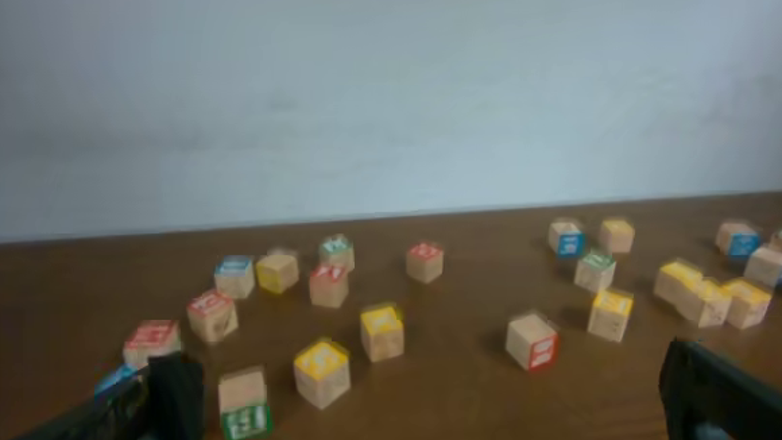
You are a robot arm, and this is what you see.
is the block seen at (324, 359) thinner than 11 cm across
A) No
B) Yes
B
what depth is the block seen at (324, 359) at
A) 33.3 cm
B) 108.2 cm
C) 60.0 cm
A
